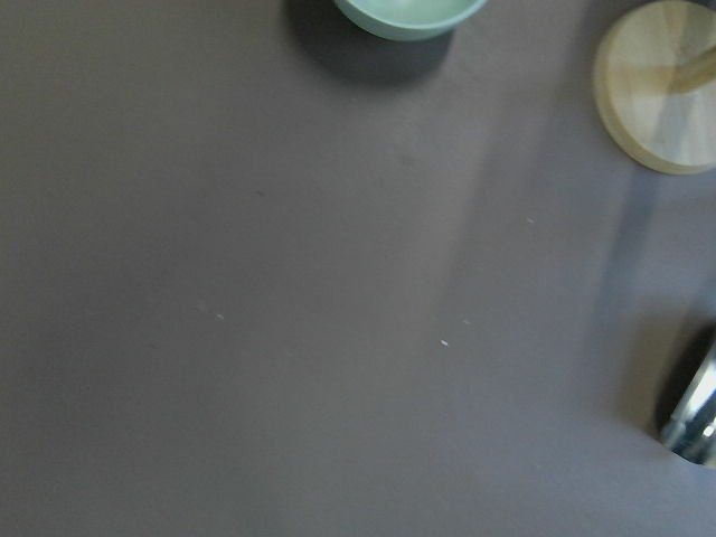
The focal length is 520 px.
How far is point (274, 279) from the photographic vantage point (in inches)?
14.59

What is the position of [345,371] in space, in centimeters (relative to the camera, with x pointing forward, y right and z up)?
(36.9, -0.9, -7.5)

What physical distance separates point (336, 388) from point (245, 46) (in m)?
0.263

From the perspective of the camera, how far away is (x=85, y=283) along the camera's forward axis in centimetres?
35.6

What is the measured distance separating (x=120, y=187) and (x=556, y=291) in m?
0.330

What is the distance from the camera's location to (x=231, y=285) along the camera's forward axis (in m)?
0.367

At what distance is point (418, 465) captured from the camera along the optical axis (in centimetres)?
36.8

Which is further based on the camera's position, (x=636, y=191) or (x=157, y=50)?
(x=636, y=191)

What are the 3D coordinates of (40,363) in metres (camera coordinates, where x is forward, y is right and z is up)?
(0.347, -0.214, -0.065)

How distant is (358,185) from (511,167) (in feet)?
0.397

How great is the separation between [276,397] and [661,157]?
0.346 m

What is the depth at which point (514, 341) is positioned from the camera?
385 millimetres

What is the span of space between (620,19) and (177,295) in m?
0.414

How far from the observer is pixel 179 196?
0.370 meters

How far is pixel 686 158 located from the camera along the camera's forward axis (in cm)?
40.2

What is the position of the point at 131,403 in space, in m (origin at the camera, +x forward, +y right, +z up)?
(0.351, -0.154, -0.093)

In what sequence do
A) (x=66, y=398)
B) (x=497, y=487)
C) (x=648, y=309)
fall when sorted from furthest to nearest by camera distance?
(x=648, y=309) > (x=497, y=487) > (x=66, y=398)

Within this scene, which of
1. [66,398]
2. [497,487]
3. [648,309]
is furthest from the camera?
[648,309]

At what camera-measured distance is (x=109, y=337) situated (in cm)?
35.4

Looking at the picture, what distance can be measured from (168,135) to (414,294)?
8.40 inches

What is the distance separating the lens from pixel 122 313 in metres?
0.357

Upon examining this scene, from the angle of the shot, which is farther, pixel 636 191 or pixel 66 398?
pixel 636 191

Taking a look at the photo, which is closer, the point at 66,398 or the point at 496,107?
the point at 66,398
